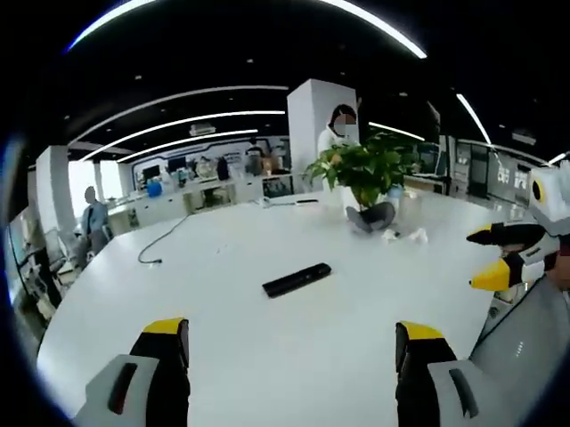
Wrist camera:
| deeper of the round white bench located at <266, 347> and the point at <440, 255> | point at <440, 255> |
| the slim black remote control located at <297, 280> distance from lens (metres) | 0.37 |
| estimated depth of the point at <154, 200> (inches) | 81 |
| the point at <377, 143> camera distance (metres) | 0.59 |
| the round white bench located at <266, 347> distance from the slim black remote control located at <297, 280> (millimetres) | 158 |
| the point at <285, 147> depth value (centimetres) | 450 |
